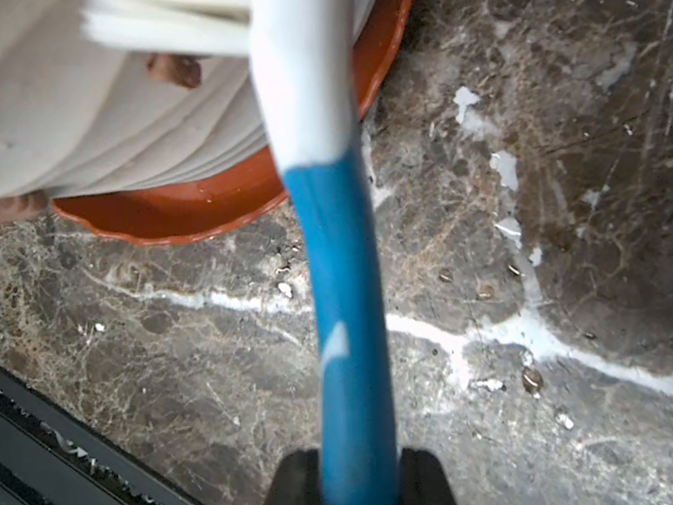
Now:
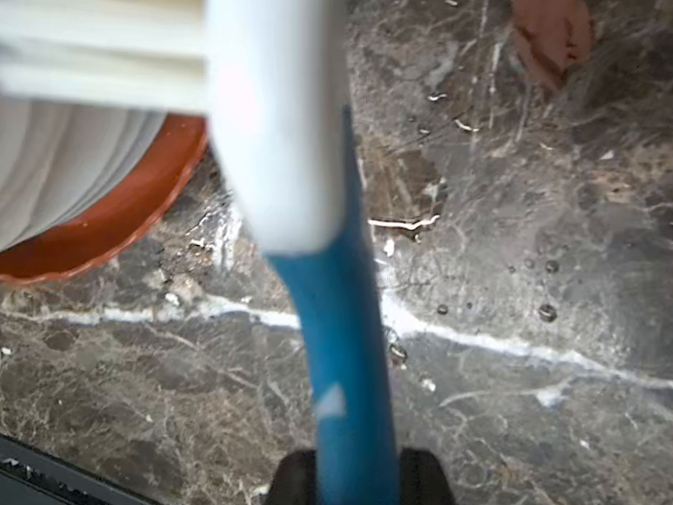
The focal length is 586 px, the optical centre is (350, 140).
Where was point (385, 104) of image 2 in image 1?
[549, 102]
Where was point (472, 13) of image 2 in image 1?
[656, 14]
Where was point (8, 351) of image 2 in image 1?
[101, 327]
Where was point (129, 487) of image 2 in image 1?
[201, 498]
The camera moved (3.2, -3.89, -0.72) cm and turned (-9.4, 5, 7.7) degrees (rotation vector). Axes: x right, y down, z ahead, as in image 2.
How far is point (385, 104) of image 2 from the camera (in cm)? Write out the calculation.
Same point in image 1: (549, 102)
Lens distortion: small
Corrected for the turn = (549, 102) rotated by (9.4, -5, -7.7) degrees = (485, -17)
Shift in y = -17 − 104 = -121 px
Pixels from centre = -17 − 140 = -157 px
Depth = (focal length × move down − pixels from centre × move ahead) / shift = (586 × (-3.89) − (-157) × (-0.72)) / (-121) = (-2279.54 − 113.04) / (-121) = -2392.58 / (-121) = 19.8 cm
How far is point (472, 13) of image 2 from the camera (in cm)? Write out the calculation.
Same point in image 1: (656, 14)
Lens distortion: small, but non-square pixels can throw off triangulation
Estimated depth ≈ 18.3 cm
